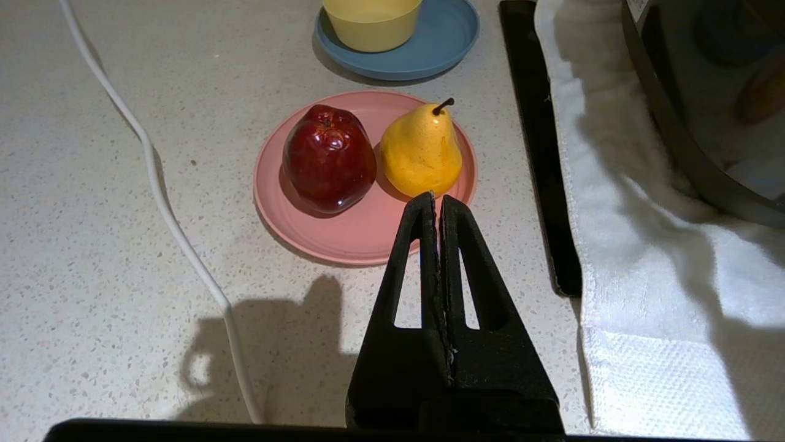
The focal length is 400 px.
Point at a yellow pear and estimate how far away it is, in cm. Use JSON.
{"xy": [421, 151], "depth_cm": 31.4}
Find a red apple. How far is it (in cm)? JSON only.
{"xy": [328, 151], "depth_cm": 29.4}
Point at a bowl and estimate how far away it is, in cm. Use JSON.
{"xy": [375, 23], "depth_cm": 44.2}
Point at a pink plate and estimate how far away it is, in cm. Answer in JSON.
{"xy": [350, 238], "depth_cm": 34.1}
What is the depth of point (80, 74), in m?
0.464
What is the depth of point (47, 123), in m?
0.422
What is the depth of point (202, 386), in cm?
28.3
